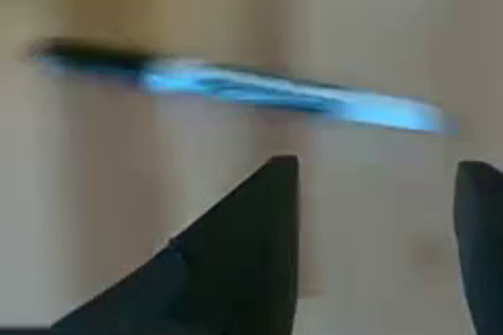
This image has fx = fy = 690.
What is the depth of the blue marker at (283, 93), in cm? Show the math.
Real size ≈ 14.6 cm
Edges: (34, 54), (443, 118)
Size in the image = √((443 - 34)² + (118 - 54)²) = 414 px
Distance from the camera = focal length × real size / size in the image = 690 × 14.6 / 414 = 24.3 cm
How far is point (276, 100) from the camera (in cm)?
23.5
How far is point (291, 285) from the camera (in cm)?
9.4
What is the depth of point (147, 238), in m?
0.230
